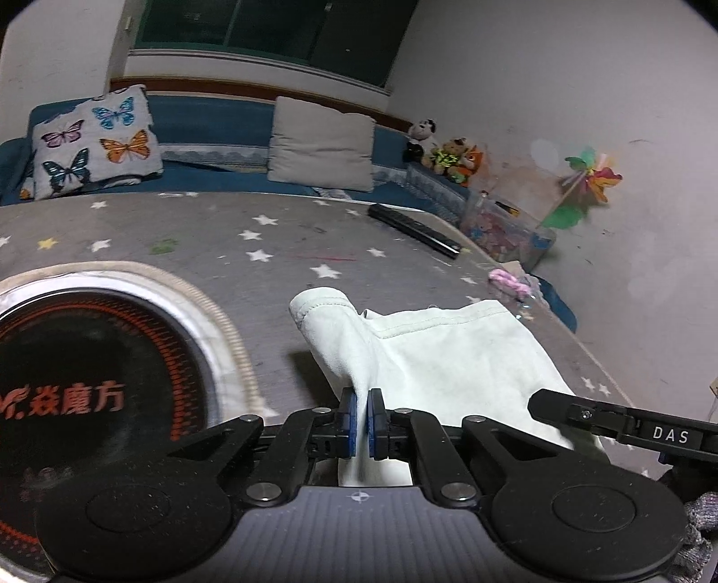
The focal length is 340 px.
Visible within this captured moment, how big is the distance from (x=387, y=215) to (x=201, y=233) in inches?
11.70

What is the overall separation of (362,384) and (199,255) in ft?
0.78

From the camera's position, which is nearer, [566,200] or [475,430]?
[475,430]

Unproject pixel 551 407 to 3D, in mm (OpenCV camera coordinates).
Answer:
(109, 54, 164)

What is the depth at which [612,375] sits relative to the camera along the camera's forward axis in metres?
1.21

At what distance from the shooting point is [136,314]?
22.2 cm

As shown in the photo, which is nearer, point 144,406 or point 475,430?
point 475,430

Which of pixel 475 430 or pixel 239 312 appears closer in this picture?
pixel 475 430

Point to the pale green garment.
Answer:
(448, 354)

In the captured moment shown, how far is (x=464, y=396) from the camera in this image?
163 mm

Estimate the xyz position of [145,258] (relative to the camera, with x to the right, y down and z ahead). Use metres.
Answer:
(-0.211, -0.054, 0.271)

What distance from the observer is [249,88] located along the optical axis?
1.63 m

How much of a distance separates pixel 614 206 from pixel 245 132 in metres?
1.86

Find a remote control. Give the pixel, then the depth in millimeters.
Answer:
(415, 228), 507 millimeters

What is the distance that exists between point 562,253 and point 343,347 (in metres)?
1.62

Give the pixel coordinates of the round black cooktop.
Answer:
(90,381)

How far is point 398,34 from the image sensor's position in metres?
2.11

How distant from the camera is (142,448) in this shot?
14.9cm

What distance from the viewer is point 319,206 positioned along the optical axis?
50.0cm

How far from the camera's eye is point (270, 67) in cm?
183.0
